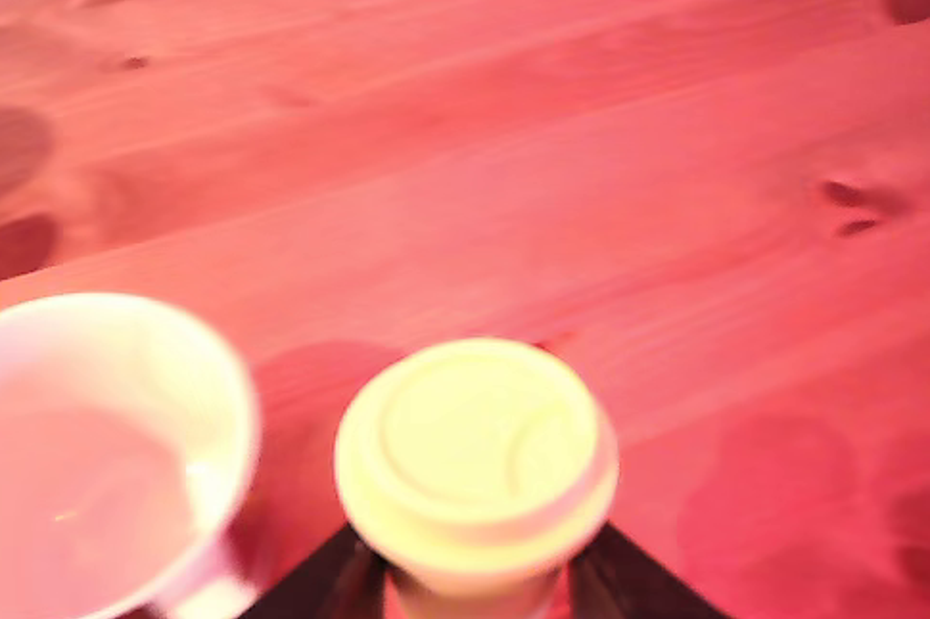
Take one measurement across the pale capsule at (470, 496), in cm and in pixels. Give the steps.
True span ≈ 3.0 cm
Endpoints: (378, 551), (605, 416)
Apparent span = √((605 - 378)² + (551 - 416)²) = 264 px
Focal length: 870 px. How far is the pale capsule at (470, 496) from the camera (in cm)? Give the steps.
Depth = focal length · true span / apparent span = 870 · 3.0 / 264 = 9.9 cm
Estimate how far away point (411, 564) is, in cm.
9.4
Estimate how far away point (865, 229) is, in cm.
32.5
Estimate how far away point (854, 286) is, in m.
0.309
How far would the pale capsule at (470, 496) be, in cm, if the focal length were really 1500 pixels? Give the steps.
Depth = focal length · true span / apparent span = 1500 · 3.0 / 264 = 17.0 cm
